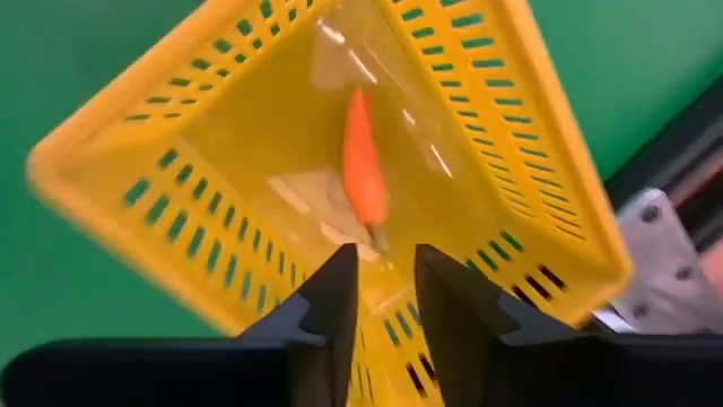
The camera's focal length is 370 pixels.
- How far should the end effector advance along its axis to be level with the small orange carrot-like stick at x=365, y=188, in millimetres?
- 43mm
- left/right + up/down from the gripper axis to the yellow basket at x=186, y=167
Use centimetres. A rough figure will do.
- left: 7cm; up: 2cm
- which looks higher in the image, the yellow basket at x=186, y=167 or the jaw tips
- the yellow basket at x=186, y=167
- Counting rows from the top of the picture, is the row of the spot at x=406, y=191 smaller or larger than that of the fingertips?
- smaller
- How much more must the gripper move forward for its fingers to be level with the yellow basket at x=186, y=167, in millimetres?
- 33mm
